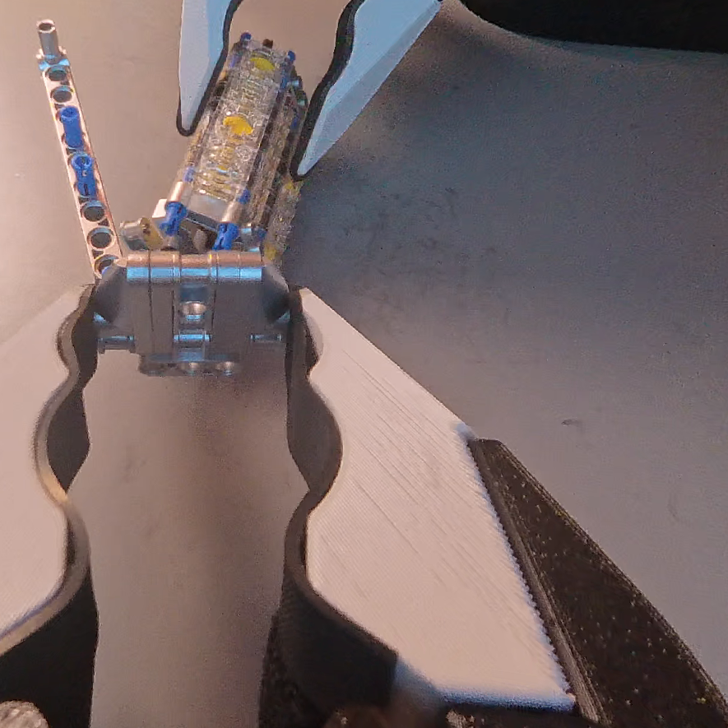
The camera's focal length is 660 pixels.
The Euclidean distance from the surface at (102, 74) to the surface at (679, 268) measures 9.2 inches.
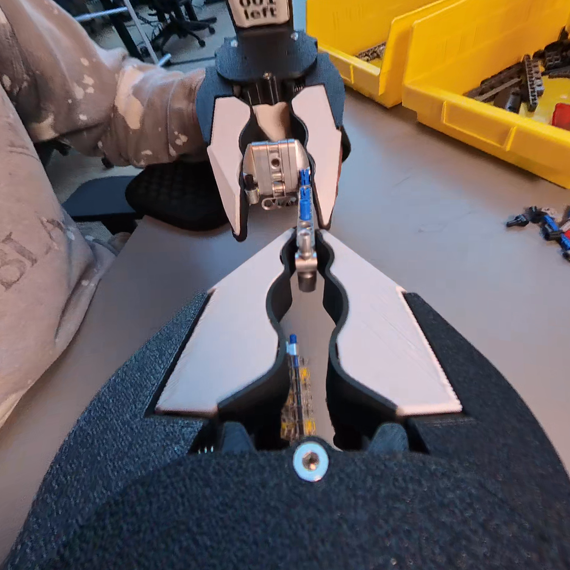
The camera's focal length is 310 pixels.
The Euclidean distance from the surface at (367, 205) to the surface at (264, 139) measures 4.9 inches.
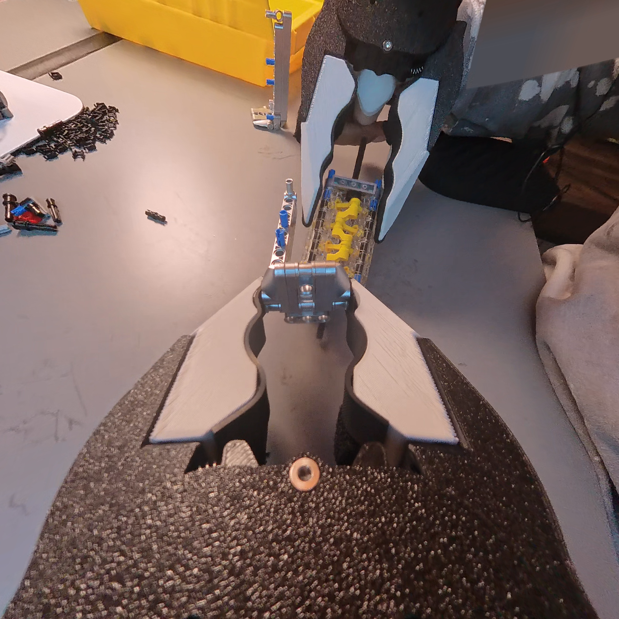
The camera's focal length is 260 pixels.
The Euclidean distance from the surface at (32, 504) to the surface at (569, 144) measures 138.0 inches.
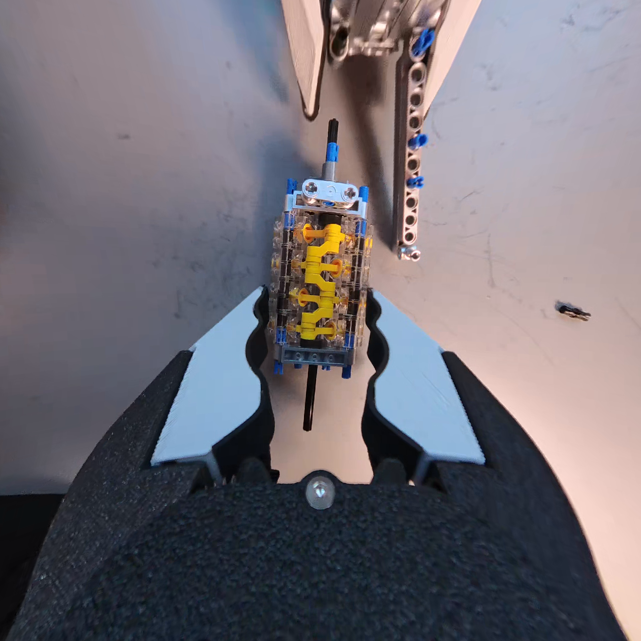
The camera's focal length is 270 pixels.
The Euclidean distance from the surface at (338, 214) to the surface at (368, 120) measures 2.5 inches.
